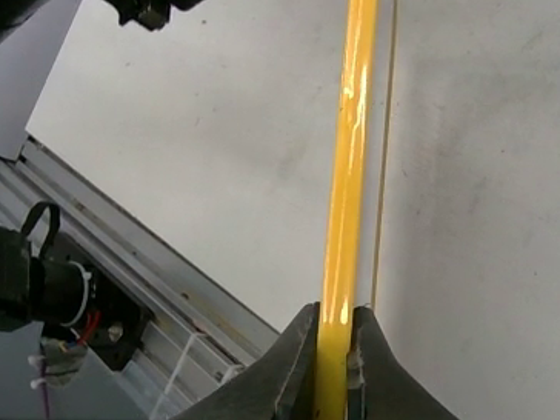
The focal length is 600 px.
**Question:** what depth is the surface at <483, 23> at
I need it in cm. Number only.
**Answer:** 42.7

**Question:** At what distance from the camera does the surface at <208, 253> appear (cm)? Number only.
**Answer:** 55.4

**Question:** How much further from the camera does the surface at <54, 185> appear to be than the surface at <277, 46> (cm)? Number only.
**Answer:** 20.2

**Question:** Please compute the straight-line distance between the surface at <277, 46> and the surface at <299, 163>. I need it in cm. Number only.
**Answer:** 12.1

